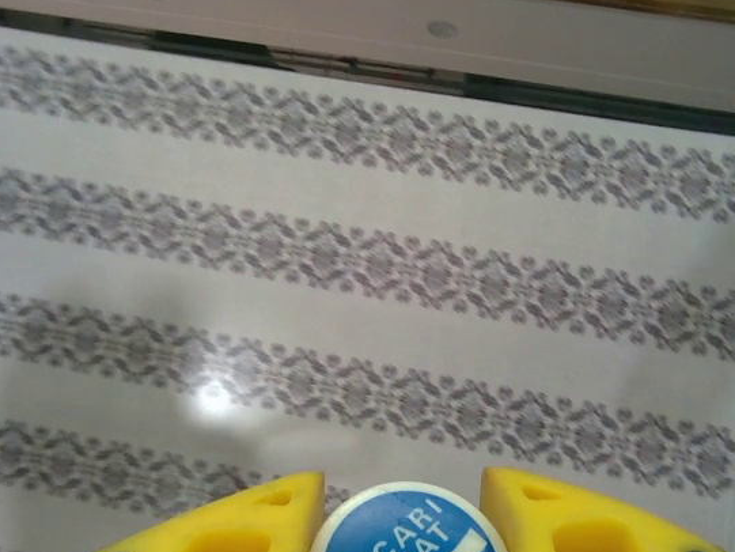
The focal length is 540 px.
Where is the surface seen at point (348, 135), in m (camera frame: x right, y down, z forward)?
(-0.020, -0.148, 0.571)

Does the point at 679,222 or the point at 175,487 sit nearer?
the point at 679,222

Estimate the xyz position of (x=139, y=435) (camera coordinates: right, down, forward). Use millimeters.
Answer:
(-242, 170, 568)

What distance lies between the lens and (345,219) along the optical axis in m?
0.565

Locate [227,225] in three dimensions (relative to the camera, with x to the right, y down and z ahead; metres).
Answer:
(-0.149, -0.054, 0.578)

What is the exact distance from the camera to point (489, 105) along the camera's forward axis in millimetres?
557

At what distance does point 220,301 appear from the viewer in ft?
1.877

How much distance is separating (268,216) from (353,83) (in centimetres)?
16.8

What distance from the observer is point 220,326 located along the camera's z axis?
1.869 feet

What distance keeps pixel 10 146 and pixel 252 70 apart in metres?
0.284

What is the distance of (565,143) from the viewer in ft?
1.790

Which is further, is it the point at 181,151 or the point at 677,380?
the point at 181,151

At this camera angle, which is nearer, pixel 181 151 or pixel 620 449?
pixel 620 449

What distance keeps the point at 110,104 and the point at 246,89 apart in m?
0.153

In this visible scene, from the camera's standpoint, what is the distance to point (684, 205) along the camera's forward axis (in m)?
0.527

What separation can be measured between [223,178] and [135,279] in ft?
0.473

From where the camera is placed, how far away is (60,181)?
0.599m

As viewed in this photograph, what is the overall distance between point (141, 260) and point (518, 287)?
0.400 meters

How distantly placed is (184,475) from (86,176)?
13.42 inches

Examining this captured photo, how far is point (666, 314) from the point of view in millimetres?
521

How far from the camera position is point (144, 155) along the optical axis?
0.592 m
